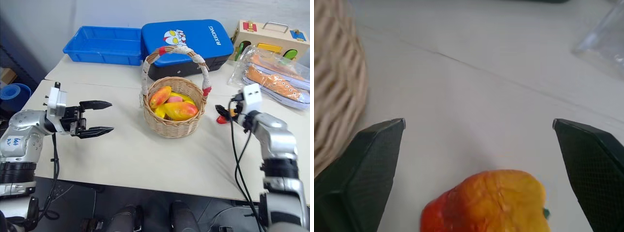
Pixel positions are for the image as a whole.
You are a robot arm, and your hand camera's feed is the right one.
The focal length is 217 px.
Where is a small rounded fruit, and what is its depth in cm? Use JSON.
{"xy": [486, 208], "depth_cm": 10.6}
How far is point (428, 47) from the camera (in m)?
0.237
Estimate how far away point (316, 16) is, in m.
0.102
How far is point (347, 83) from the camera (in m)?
0.126
